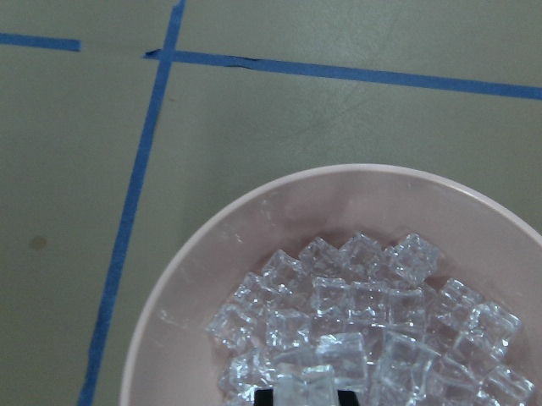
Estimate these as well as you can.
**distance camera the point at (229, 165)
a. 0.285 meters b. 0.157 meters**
a.

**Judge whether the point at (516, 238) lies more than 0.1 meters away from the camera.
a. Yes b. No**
a.

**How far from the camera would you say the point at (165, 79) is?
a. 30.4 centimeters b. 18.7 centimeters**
a.

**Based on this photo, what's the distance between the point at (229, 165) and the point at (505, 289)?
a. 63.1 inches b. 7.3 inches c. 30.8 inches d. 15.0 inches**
b.

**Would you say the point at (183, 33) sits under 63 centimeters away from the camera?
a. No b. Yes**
b.

